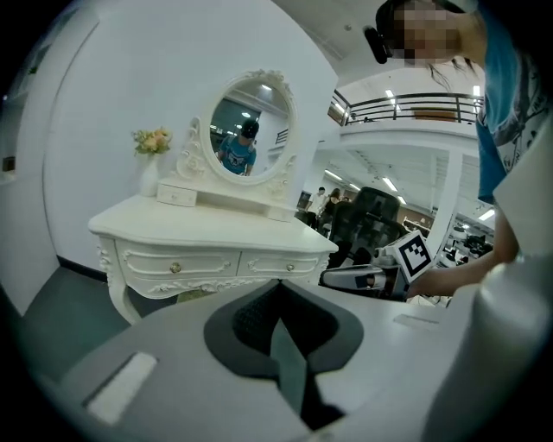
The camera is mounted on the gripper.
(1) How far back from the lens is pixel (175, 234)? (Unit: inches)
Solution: 12.1 inches or so.
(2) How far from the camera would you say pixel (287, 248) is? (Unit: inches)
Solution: 18.6 inches or so.
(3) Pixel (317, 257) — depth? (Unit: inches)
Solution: Depth: 22.4 inches.
